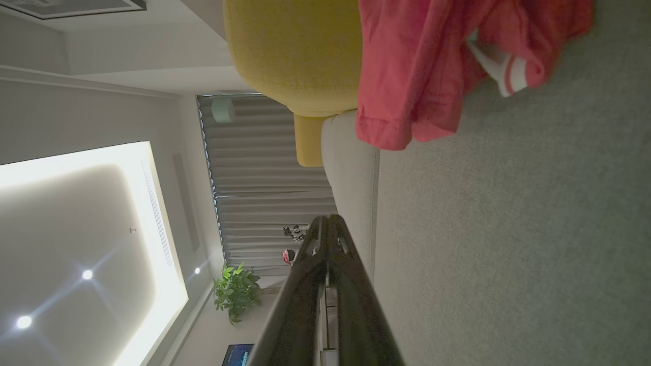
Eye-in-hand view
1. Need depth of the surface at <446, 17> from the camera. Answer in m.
0.126
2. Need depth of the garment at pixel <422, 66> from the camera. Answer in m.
0.139
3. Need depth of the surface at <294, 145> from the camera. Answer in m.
3.869
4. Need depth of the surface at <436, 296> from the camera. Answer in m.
0.240
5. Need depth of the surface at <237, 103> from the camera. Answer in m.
3.666
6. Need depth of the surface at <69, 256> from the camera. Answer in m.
1.955
